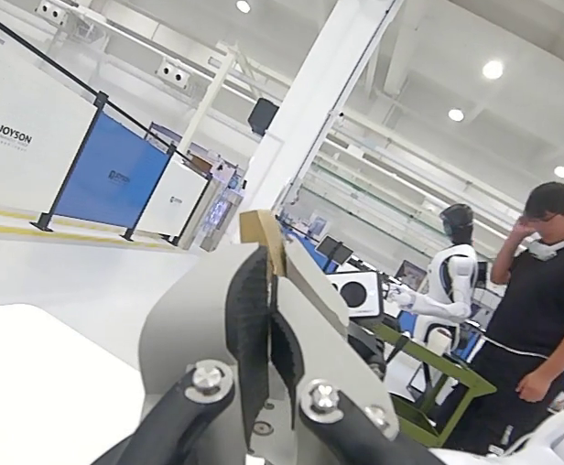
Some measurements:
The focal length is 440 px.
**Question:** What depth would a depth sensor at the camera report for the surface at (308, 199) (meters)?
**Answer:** About 6.70 meters.

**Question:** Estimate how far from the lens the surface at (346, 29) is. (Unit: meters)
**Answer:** About 4.20 meters.

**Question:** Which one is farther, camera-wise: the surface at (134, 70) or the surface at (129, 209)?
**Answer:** The surface at (134, 70).

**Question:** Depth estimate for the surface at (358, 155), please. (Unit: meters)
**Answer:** About 6.56 meters.

